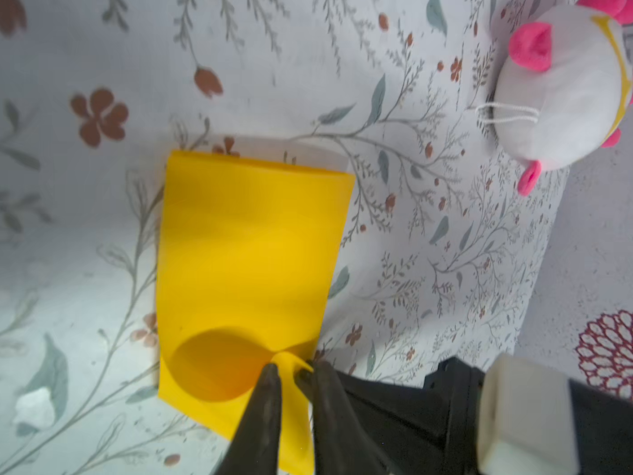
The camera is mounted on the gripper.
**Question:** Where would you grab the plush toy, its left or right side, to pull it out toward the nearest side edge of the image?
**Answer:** Right.

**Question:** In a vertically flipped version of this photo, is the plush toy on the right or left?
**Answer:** Right.

